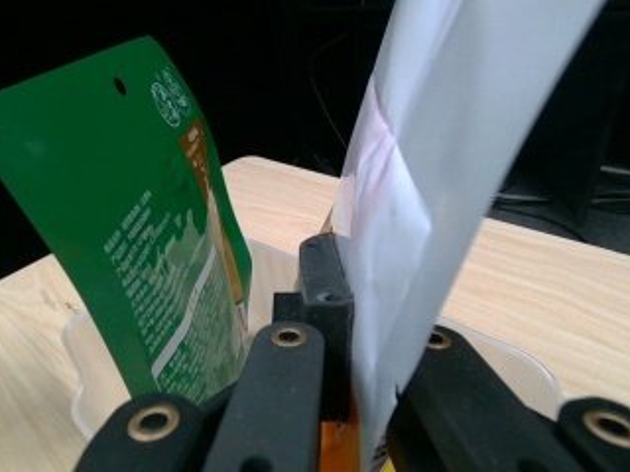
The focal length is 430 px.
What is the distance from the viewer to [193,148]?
0.725 ft

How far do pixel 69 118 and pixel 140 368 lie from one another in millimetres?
86

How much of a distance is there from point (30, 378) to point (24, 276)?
0.161 meters

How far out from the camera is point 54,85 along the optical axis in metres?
0.122

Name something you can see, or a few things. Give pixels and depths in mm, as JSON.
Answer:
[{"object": "green pouch", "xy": [132, 236], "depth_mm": 149}]

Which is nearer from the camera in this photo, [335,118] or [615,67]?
[615,67]

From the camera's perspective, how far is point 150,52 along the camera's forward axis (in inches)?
7.82

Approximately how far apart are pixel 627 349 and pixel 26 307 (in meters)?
0.504

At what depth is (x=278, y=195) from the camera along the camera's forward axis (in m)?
0.534

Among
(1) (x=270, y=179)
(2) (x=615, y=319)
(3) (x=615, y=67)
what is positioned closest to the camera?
(2) (x=615, y=319)

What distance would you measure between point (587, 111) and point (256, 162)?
3.498ft

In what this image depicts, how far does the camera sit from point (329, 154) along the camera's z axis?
4.842ft

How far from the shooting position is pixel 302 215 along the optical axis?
490mm

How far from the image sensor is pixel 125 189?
148 millimetres

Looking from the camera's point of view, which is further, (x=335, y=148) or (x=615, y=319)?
(x=335, y=148)

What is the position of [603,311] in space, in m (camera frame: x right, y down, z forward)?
(0.216, 0.057, 0.331)

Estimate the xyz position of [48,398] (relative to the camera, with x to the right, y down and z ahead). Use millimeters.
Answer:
(-201, 122, 310)

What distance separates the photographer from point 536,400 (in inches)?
7.33
